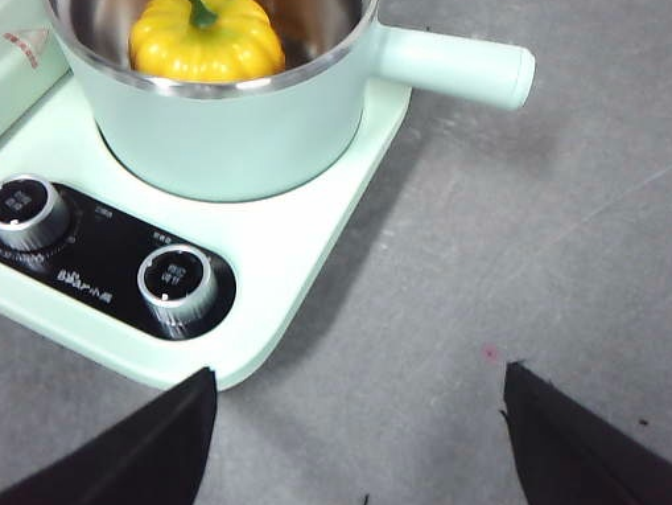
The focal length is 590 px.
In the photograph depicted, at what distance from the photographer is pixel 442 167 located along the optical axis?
40.8cm

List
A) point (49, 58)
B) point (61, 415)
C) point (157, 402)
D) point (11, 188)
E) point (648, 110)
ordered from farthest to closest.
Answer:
point (648, 110)
point (49, 58)
point (61, 415)
point (11, 188)
point (157, 402)

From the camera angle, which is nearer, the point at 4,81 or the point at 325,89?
the point at 325,89

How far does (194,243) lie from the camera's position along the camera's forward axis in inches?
12.11

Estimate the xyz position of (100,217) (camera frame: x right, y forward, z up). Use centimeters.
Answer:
(-12.0, 31.0, 1.8)

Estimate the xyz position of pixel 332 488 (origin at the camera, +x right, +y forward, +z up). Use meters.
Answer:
(-0.002, 0.304, -0.119)

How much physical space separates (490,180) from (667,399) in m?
0.17

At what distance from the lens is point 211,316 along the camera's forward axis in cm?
28.5

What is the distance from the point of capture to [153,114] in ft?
0.87

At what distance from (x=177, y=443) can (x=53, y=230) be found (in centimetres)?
22.7

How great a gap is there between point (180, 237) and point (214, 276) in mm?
33

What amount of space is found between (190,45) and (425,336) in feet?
0.67

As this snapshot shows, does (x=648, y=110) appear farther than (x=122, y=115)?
Yes

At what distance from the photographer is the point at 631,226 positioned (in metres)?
0.39

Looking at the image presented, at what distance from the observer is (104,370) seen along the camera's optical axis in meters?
0.33

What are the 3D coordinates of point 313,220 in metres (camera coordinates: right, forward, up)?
(-0.012, 0.317, 0.017)

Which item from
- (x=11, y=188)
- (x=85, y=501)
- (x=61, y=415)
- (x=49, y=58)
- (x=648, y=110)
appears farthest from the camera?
(x=648, y=110)

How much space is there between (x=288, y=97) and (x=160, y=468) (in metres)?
0.20

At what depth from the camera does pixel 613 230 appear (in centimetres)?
38.9

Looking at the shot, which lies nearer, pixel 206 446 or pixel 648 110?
pixel 206 446

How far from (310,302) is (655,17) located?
0.39 meters

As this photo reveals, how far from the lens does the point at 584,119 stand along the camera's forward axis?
43.6cm

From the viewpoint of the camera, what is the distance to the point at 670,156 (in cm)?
42.3
